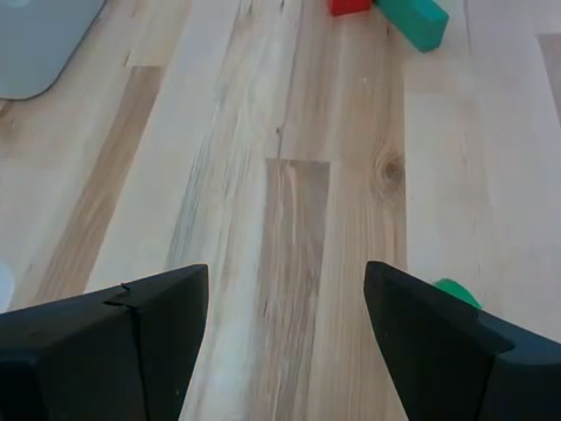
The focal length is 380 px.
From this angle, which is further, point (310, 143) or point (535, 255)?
point (310, 143)

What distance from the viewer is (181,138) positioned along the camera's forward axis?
0.256 meters

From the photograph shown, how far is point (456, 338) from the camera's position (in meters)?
0.068

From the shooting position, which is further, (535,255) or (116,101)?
(116,101)

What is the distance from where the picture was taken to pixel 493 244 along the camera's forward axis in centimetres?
20.5

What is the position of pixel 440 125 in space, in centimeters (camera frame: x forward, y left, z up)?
(24.4, -9.9, 5.3)

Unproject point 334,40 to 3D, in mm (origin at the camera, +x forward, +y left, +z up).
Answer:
(291, -40, 129)

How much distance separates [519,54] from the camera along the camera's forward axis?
268mm

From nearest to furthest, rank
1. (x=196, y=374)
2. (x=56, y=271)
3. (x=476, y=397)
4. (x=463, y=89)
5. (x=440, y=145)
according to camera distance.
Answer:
(x=476, y=397) < (x=196, y=374) < (x=56, y=271) < (x=440, y=145) < (x=463, y=89)

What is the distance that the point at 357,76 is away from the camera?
0.271m

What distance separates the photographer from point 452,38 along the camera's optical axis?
0.281 m

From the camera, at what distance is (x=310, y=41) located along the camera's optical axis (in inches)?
11.53

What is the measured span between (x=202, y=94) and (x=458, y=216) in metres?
0.188

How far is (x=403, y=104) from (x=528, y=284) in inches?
5.07

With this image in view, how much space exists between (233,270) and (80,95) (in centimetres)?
19.6

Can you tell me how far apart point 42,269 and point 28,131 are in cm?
12.0

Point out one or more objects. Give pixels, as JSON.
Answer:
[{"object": "red block", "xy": [348, 6]}, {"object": "green half-round block", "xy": [455, 291]}]

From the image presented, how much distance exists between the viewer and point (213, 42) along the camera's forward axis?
302 mm
